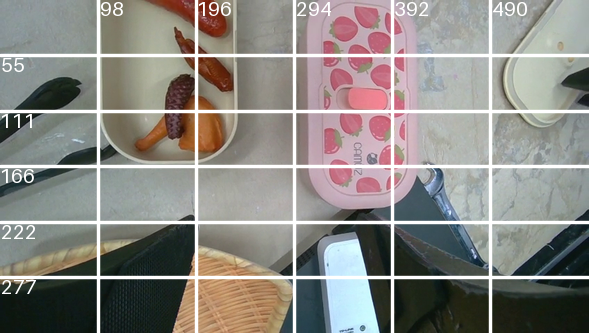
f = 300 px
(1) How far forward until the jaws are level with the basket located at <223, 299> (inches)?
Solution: Something like 0.3 inches.
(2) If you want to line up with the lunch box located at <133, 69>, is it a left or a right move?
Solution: Looks like left.
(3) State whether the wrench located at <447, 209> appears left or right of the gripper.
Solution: From what I can see, right.
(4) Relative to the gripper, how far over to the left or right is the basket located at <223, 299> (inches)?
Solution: Best guess: 2.3 inches to the left.
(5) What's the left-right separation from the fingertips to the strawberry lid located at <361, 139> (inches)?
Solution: 2.5 inches to the right or so.
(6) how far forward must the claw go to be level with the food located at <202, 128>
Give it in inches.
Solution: 4.5 inches forward.
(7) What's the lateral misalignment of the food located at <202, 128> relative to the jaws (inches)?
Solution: Roughly 2.9 inches to the left.
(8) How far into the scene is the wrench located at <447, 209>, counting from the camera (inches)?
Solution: Close to 13.0 inches.
